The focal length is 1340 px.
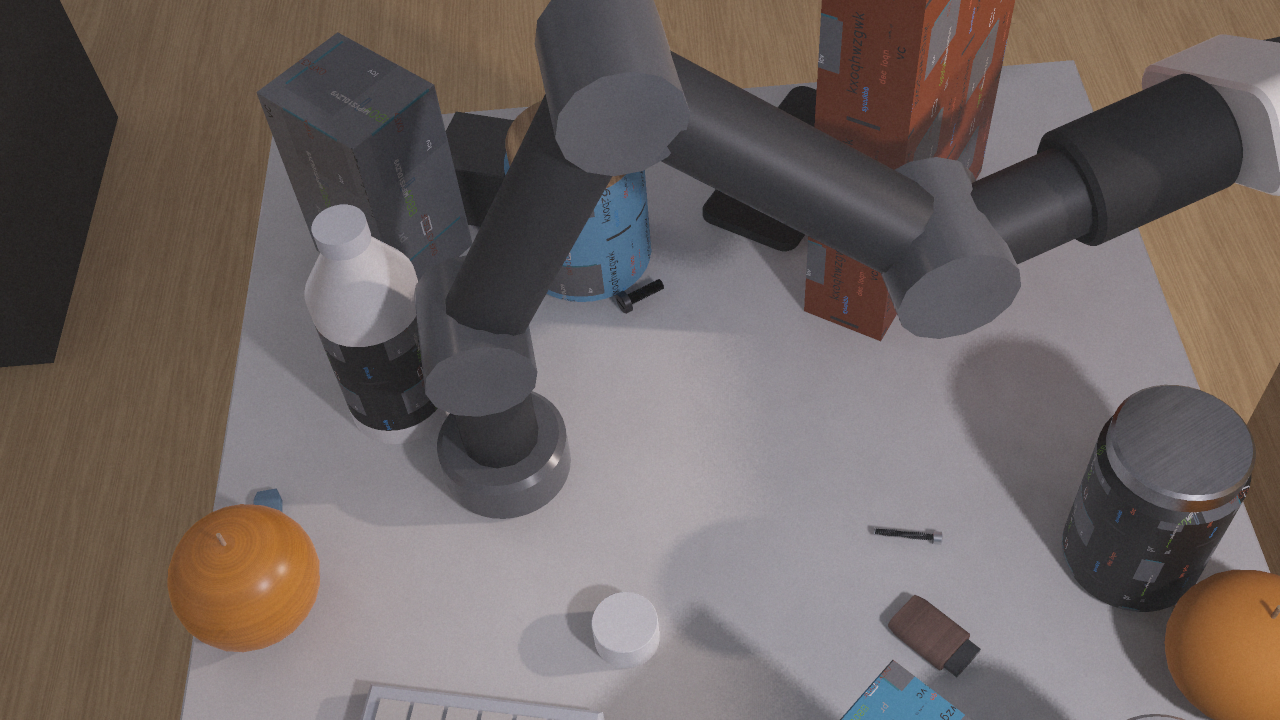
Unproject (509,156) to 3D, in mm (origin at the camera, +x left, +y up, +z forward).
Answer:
(81, 127, 832)

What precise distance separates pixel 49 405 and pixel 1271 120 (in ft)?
5.107

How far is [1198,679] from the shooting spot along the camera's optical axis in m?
0.670

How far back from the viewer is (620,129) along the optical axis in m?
0.583

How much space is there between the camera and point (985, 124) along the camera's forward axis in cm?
90.4

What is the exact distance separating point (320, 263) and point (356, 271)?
23mm

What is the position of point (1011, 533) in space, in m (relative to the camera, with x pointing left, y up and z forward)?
(-0.217, -0.101, 0.780)

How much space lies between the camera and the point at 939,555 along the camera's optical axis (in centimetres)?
77.5

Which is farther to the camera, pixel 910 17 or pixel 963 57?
pixel 963 57

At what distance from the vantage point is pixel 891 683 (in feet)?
1.952

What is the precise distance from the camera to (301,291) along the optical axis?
3.044 ft

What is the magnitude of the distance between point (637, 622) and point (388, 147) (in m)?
0.326

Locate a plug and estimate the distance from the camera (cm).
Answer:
[933, 636], 73.4 cm

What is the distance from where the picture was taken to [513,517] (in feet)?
2.633

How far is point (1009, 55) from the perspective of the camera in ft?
6.657

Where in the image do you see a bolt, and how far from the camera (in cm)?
(637, 295), 89.4 cm

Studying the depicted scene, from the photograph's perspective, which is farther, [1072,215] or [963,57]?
[963,57]

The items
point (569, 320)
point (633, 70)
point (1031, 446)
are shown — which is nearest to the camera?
point (633, 70)

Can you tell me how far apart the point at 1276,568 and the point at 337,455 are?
1056 mm
